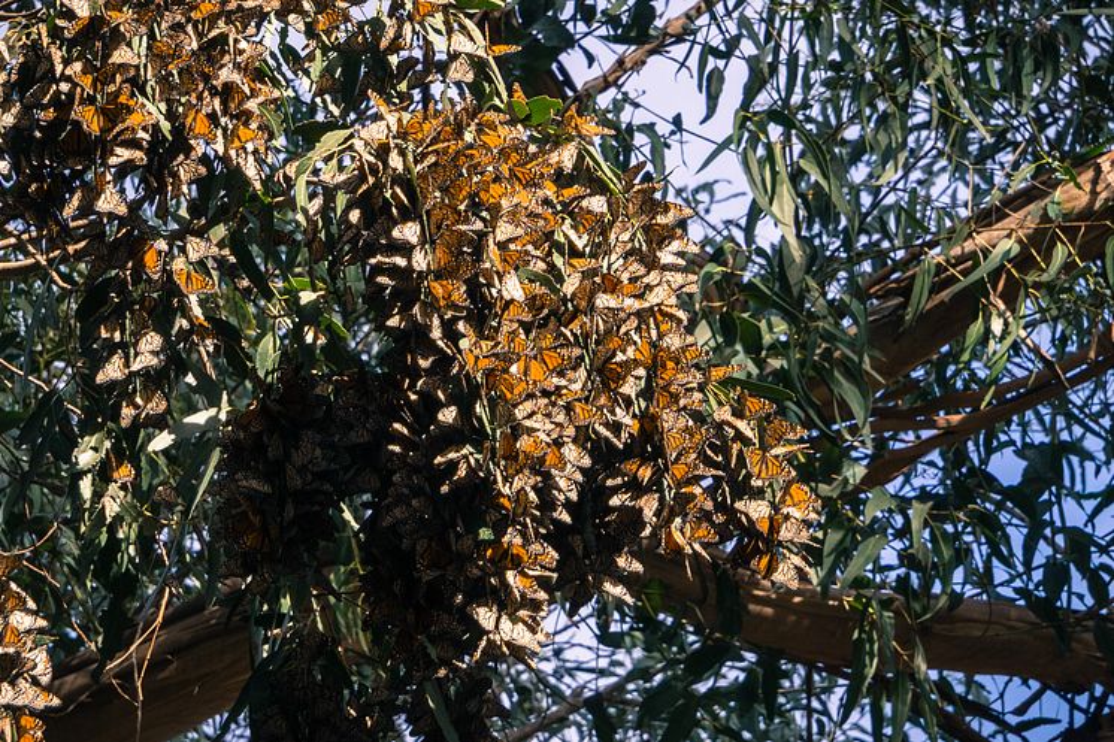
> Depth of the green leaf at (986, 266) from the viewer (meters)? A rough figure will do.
3.60
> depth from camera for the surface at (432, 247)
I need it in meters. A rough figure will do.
2.70
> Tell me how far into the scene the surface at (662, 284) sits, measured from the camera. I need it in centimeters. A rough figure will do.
285
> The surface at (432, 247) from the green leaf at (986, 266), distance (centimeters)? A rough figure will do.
118
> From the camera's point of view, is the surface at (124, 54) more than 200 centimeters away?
yes
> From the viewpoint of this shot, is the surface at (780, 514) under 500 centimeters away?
yes
